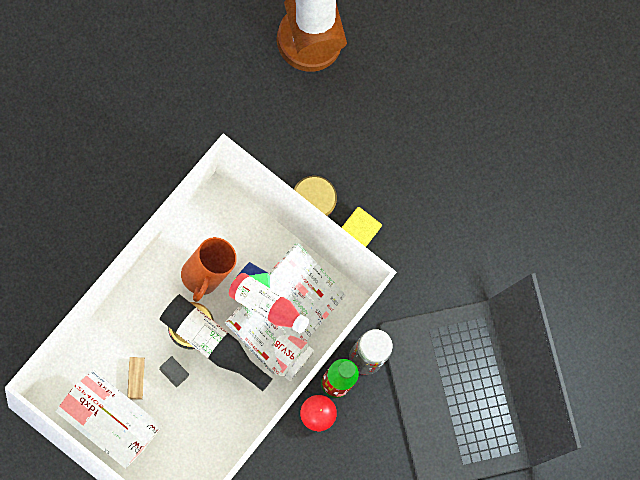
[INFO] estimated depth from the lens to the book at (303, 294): 3.57 m.
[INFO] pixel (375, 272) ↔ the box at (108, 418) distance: 0.55 m.
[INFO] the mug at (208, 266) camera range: 3.64 m.
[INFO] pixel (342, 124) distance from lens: 3.75 m.
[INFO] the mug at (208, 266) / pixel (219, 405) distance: 0.26 m.
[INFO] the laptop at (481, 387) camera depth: 3.65 m.
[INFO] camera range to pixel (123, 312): 3.60 m.
